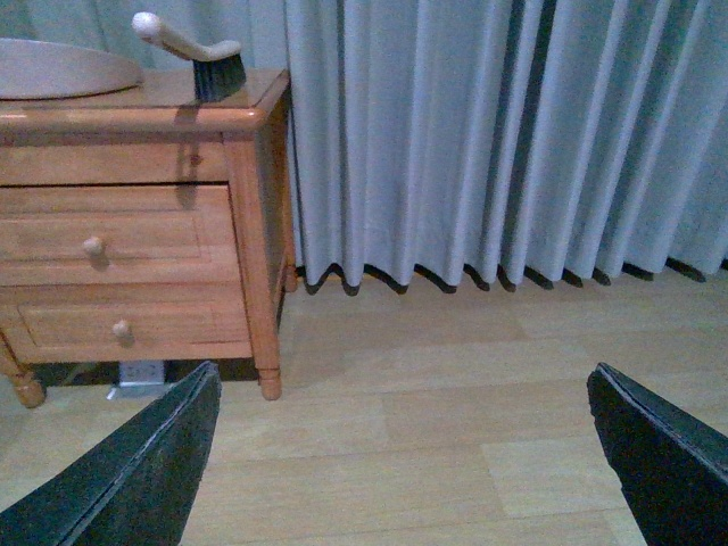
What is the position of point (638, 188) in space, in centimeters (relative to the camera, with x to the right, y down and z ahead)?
(59.8, -19.6, 97.8)

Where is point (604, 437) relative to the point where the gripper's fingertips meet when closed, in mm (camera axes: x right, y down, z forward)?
(43, 11, -5)

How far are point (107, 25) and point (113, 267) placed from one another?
0.477m

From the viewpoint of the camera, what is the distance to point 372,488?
0.690m

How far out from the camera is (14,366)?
730 millimetres

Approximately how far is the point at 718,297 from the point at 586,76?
688 mm

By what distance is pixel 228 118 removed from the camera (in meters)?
0.536

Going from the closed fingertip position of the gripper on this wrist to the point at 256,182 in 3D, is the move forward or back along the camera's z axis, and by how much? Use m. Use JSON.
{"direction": "forward", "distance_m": 0.495}

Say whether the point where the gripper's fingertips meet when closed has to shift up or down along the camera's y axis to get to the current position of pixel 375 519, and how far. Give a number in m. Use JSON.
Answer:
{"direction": "down", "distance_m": 0.325}

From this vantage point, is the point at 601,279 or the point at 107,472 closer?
the point at 107,472

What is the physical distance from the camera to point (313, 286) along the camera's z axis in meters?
1.106

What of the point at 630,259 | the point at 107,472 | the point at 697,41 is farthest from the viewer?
the point at 630,259

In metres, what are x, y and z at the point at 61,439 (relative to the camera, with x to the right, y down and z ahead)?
(-0.499, 0.266, 0.740)

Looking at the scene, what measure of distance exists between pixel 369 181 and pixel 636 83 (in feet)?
1.779

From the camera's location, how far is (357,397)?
2.786ft

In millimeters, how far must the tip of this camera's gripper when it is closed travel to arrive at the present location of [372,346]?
885

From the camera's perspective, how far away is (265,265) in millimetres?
662

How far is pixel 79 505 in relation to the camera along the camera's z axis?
2.43 inches

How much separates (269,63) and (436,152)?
0.375 meters

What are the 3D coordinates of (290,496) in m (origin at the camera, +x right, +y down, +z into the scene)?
(-0.110, 0.327, 0.675)

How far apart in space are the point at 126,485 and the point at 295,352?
907 millimetres

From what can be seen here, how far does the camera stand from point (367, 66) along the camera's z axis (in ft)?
2.682

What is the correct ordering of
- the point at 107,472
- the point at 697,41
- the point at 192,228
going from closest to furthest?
the point at 107,472, the point at 192,228, the point at 697,41

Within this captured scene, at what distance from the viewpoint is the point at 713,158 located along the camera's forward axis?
0.988m

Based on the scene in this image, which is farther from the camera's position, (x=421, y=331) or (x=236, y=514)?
(x=421, y=331)

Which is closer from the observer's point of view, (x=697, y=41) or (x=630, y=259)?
(x=697, y=41)

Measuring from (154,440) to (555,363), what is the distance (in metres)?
0.961
